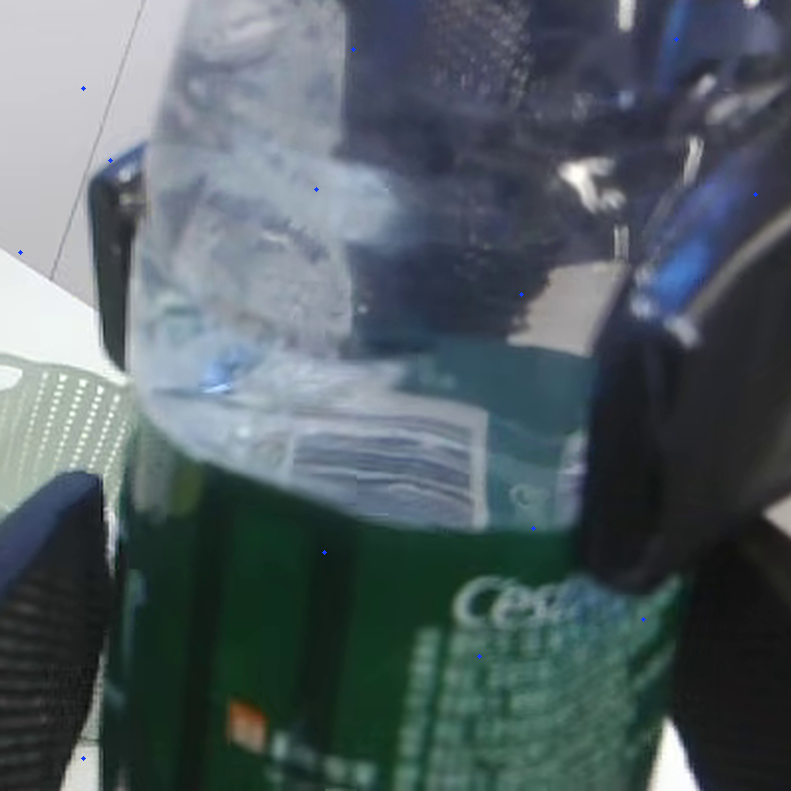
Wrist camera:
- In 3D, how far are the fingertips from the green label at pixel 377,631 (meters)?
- About 0.044 metres.
